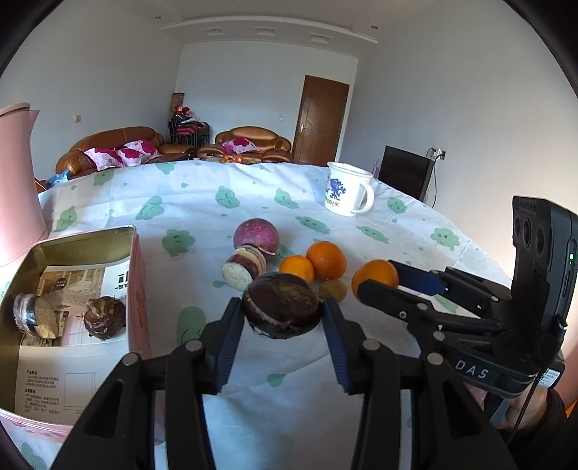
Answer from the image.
The point at (413, 87) appears at a camera distance of 1.5 metres.
From where the picture was taken, the point at (249, 125) is about 3.8 metres away.
The distance from the point at (413, 87) to the point at (271, 90) is 2.8 metres.
Between the point at (330, 383) and the point at (271, 90), the one that comes first in depth is the point at (330, 383).
The distance from the camera to the point at (206, 120) is 3.7 metres.
In camera coordinates, the point at (284, 78) has a depth of 3.3 metres.
